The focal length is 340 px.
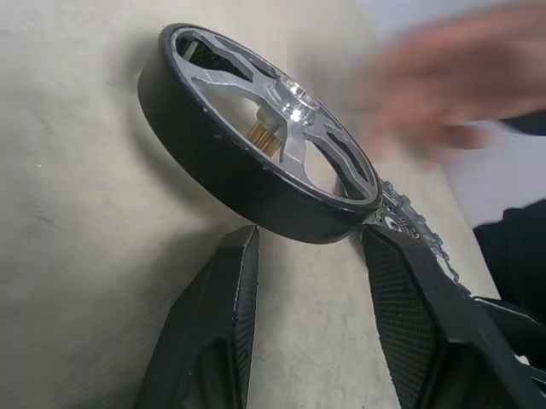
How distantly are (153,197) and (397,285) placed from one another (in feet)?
0.211

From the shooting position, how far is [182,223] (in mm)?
92

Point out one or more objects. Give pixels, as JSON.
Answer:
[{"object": "spoked rotor", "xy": [256, 145]}]

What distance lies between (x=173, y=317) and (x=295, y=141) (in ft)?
0.255

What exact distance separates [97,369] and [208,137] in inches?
2.07

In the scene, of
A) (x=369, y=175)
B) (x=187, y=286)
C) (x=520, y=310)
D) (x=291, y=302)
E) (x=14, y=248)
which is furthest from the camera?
(x=520, y=310)

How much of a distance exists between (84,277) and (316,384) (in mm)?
79

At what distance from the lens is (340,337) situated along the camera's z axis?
13.0 cm

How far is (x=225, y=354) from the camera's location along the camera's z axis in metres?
0.065

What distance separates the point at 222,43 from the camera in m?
0.127

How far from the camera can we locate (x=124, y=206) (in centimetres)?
8.2

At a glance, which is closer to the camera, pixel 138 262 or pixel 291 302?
pixel 138 262

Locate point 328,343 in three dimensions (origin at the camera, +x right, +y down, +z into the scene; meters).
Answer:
(0.020, 0.050, 0.122)

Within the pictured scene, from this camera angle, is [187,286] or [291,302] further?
[291,302]

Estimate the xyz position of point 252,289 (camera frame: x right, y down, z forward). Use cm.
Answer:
(-0.6, 2.3, 9.4)

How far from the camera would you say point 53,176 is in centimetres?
7.2

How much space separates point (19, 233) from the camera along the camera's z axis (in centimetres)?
6.3

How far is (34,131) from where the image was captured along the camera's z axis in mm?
73
